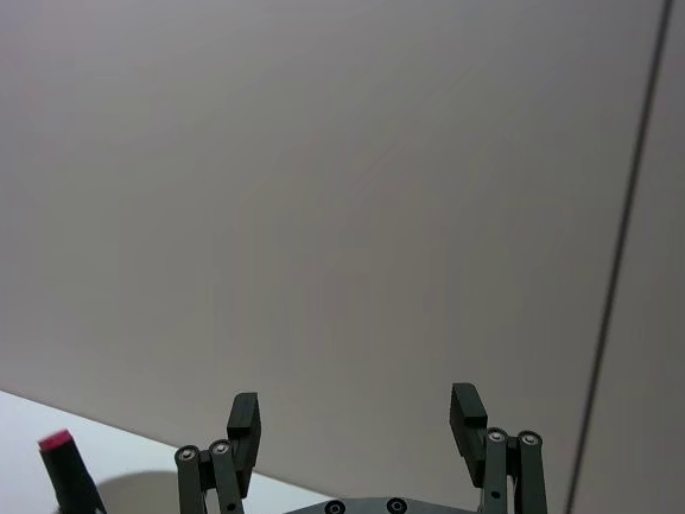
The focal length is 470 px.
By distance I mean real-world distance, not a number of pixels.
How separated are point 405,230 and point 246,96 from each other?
0.189 m

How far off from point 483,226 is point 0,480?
0.480 metres

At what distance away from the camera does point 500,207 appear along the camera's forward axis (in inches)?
14.73

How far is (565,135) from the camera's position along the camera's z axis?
13.90 inches

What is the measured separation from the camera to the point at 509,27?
355 mm

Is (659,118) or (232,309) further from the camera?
(232,309)

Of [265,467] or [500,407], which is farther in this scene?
[265,467]

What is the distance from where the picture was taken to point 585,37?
340mm

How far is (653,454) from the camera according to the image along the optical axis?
0.359 m

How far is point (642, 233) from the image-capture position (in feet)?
1.127

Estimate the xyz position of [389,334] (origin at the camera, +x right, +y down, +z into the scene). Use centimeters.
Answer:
(4.2, 6.9, 41.6)

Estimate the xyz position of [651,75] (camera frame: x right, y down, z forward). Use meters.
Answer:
(0.219, -0.129, 0.330)

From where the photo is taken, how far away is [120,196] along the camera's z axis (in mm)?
479

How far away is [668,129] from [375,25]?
0.235 m

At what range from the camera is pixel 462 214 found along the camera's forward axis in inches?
15.12

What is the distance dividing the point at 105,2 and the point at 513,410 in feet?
1.746

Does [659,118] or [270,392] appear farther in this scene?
[270,392]
